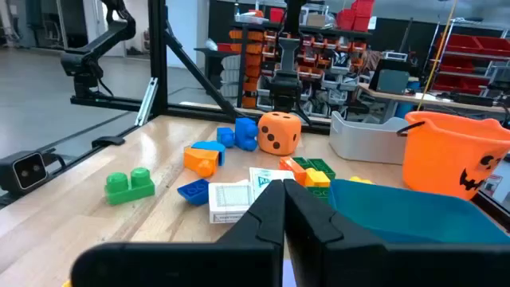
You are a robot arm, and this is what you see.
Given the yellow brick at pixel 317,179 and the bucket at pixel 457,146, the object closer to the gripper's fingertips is the yellow brick.
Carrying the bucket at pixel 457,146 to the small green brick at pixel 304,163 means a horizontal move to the left in the frame.
